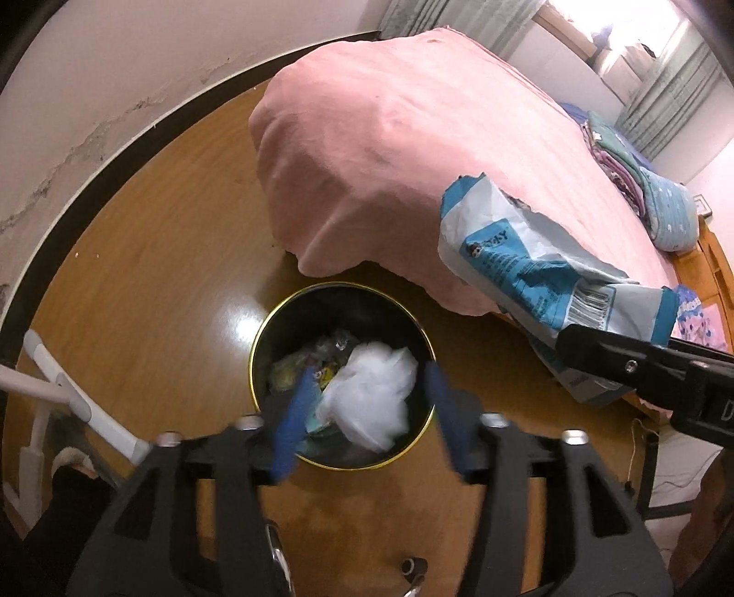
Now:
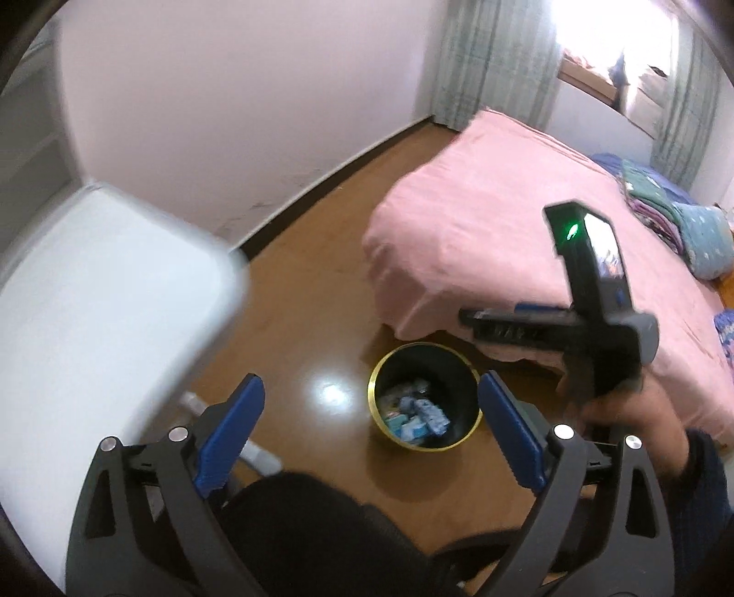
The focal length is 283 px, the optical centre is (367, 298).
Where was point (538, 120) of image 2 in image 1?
[501, 52]
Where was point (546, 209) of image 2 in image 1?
moved
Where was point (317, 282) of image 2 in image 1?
[206, 195]
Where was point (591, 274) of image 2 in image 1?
moved
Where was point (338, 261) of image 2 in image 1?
[236, 168]
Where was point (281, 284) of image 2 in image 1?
[161, 201]
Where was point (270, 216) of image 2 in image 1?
[160, 118]
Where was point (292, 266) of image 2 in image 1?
[178, 177]
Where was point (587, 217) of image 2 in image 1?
moved
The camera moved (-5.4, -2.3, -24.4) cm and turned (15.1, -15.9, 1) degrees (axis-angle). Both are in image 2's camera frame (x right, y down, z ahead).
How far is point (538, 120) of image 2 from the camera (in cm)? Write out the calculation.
Match in image 1: (501, 52)
Lens distortion: too large to triangulate
Depth by eye ≈ 181.3 cm
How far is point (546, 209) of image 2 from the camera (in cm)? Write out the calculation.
Match in image 1: it moved, so can't triangulate
Depth by eye ≈ 16.0 cm
